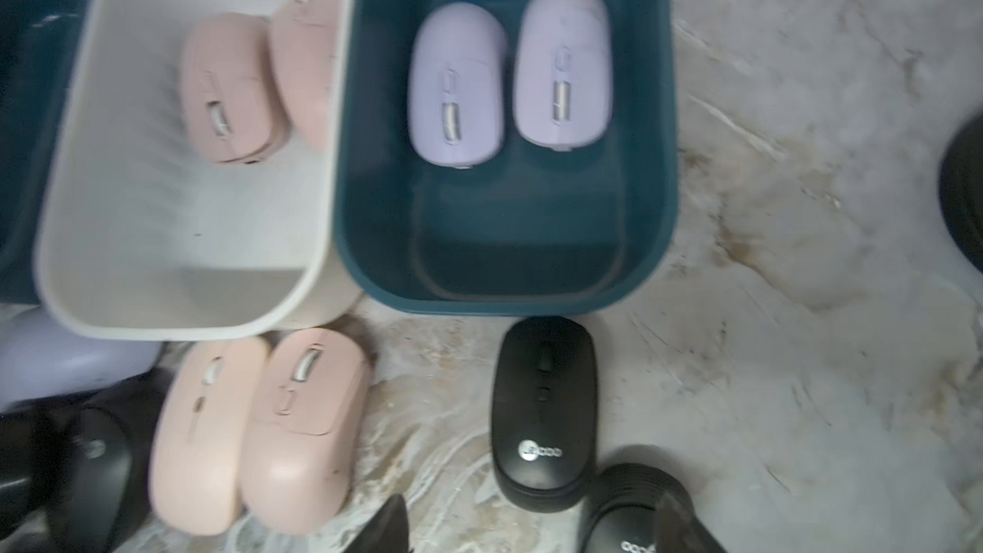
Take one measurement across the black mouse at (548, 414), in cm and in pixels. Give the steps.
Real span ≈ 5.5 cm
Edges: (491, 412), (597, 416)
Apparent span = √((597 - 491)² + (416 - 412)²) = 106 px
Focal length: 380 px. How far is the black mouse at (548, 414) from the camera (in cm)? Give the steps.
Depth = focal length · real span / apparent span = 380 · 5.5 / 106 = 19.7 cm
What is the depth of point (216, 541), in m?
0.230
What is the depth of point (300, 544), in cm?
22.5
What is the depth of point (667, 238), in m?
0.165
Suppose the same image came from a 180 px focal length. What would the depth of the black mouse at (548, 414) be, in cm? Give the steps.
Depth = focal length · real span / apparent span = 180 · 5.5 / 106 = 9.3 cm
